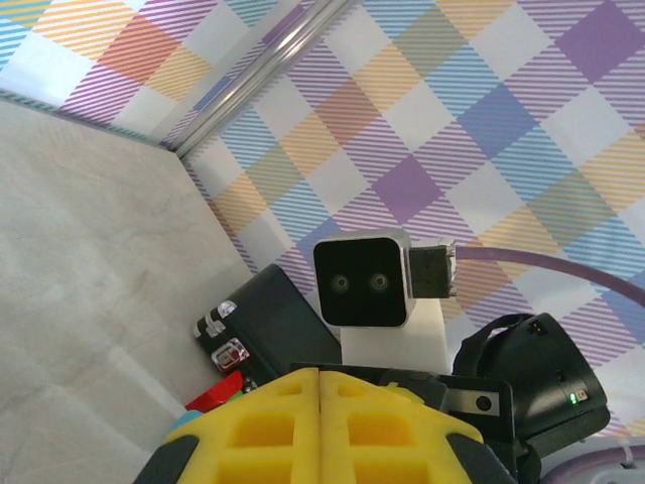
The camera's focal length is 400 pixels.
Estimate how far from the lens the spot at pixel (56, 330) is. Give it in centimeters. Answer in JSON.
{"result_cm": 33.4}
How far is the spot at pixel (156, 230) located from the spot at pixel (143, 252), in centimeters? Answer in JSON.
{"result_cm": 5.9}
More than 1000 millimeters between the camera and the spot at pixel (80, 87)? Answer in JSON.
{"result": false}
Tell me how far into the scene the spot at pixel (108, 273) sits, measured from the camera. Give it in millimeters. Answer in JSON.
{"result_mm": 422}
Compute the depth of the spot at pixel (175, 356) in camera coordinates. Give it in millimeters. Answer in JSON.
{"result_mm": 427}
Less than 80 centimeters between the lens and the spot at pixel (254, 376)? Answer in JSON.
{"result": true}
